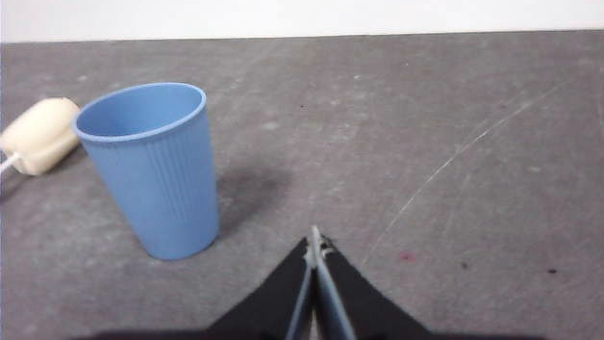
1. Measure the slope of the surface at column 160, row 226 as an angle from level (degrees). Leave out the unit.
83
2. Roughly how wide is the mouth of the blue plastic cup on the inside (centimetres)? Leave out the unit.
7.8
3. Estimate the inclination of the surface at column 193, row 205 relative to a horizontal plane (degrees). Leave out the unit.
82
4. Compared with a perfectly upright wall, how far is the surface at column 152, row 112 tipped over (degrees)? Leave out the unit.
13
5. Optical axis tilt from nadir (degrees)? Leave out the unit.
57
